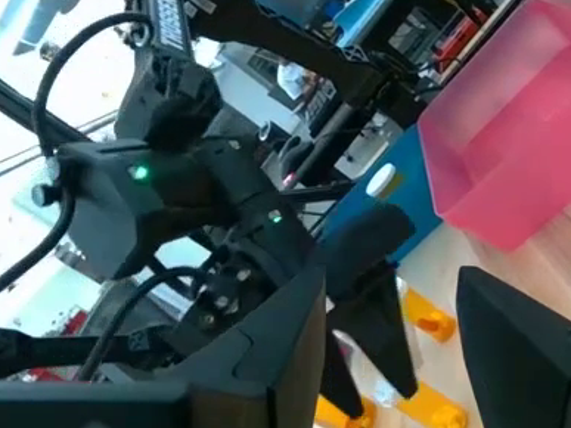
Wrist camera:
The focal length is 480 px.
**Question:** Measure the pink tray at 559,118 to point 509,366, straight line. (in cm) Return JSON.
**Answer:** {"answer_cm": 30.7}

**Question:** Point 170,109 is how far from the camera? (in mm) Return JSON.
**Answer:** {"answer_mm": 300}

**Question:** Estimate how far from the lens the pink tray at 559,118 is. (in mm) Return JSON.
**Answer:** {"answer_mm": 316}

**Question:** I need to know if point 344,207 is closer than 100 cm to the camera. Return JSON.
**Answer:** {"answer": true}

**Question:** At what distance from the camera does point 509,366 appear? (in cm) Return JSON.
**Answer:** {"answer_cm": 7.2}

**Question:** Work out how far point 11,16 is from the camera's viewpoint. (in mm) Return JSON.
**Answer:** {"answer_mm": 3098}

